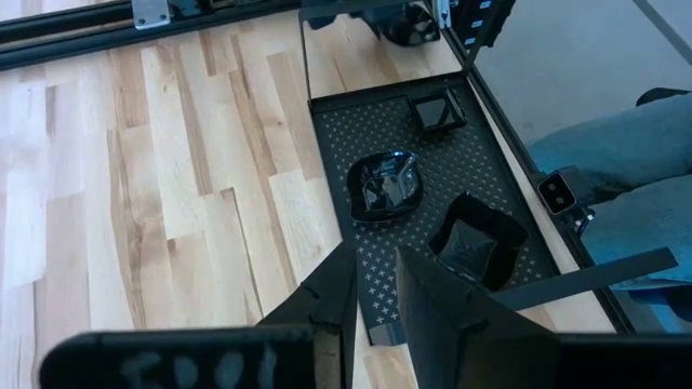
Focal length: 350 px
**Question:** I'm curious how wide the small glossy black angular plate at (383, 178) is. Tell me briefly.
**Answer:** 8.6 centimeters wide.

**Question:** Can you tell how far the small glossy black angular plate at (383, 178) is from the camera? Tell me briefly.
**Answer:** About 41.2 centimeters from the camera.

